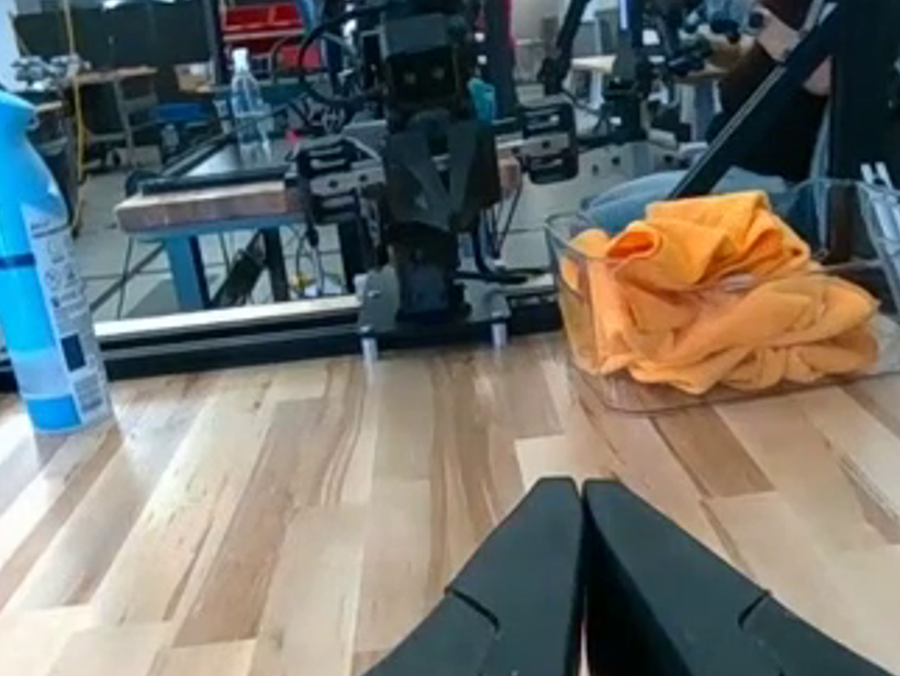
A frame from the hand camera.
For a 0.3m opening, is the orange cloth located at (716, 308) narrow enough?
yes
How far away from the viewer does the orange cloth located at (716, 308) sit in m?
about 0.585m
